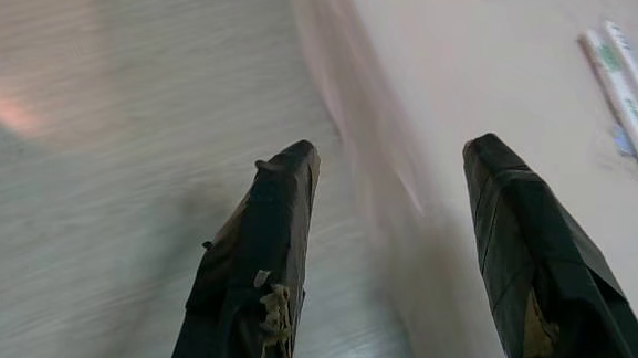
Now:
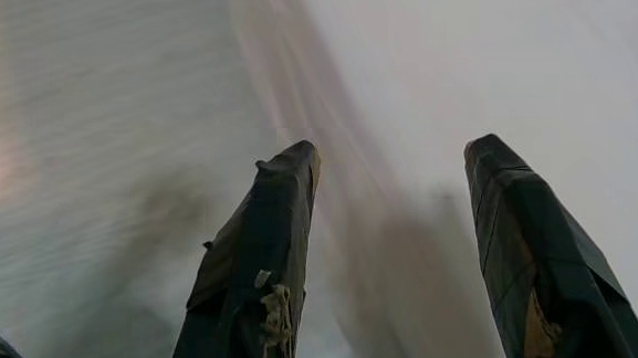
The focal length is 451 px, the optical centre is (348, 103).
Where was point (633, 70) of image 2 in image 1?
[557, 65]
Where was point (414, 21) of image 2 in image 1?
[425, 28]
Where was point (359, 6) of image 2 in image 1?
[392, 16]
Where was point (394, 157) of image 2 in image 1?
[407, 109]
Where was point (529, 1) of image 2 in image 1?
[500, 19]
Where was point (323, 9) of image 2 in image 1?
[368, 17]
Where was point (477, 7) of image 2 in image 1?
[466, 21]
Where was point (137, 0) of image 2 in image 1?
out of view
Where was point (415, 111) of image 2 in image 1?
[421, 83]
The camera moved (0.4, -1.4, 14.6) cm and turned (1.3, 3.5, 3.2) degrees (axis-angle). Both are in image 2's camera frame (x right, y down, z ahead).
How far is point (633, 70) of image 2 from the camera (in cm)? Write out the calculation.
Match in image 1: (557, 65)
Lens distortion: small
With the camera's turn undone = (557, 65) rotated by (-1.3, -3.5, -3.2) degrees = (522, 66)
Disparity in x = 522 - 633 = -111 px
Pixels from centre = 522 - 348 = 174 px
Depth = (focal length * move right - pixels from centre * move ahead) / disparity = (451 * 0.4 - 174 * 14.6) / (-111) = (180.4 - 2540.4) / (-111) = -2360 / (-111) = 21.3 cm
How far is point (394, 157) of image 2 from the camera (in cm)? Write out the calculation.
Match in image 1: (407, 109)
Lens distortion: small
With the camera's turn undone = (407, 109) rotated by (-1.3, -3.5, -3.2) degrees = (380, 117)
Disparity in y = 117 - 157 = -40 px
Pixels from centre = 117 - 103 = 14 px
Depth = (focal length * move down - pixels from centre * move ahead) / disparity = (451 * (-1.4) - 14 * 14.6) / (-40) = (-631.4 - 204.4) / (-40) = -835.8 / (-40) = 20.9 cm
